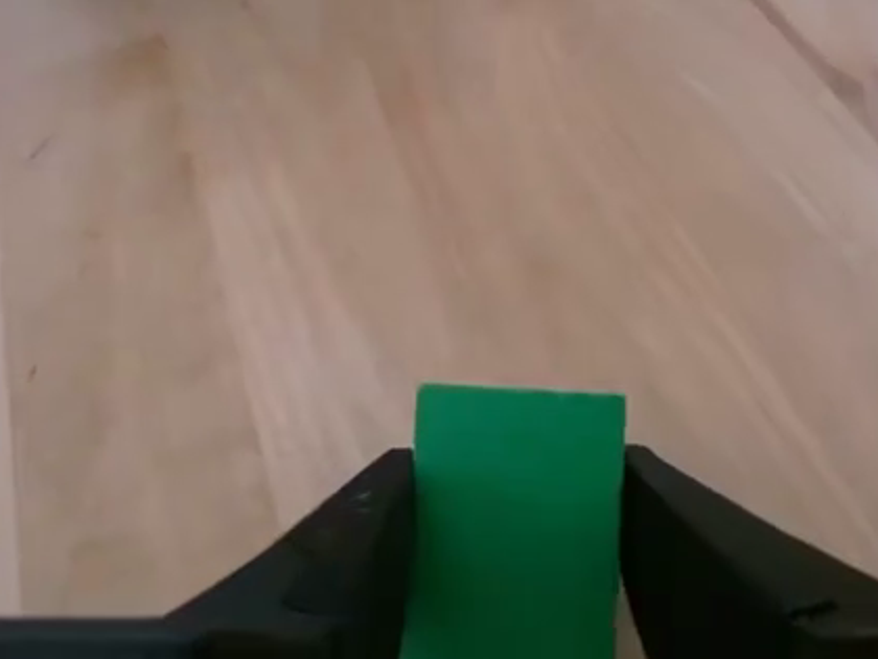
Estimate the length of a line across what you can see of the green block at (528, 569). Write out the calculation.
Physical size ≈ 2.8 cm
Endpoints: (417, 564), (618, 573)
Size in the image = √((618 - 417)² + (573 - 564)²) = 201 px
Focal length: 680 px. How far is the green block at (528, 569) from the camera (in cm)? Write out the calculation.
Distance = focal length × physical size / size in the image = 680 × 2.8 / 201 = 9.5 cm
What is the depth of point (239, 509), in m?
0.119
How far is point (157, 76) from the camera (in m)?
0.171
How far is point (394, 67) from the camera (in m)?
0.163
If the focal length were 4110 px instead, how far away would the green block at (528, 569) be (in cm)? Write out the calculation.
Distance = focal length × physical size / size in the image = 4110 × 2.8 / 201 = 57.3 cm
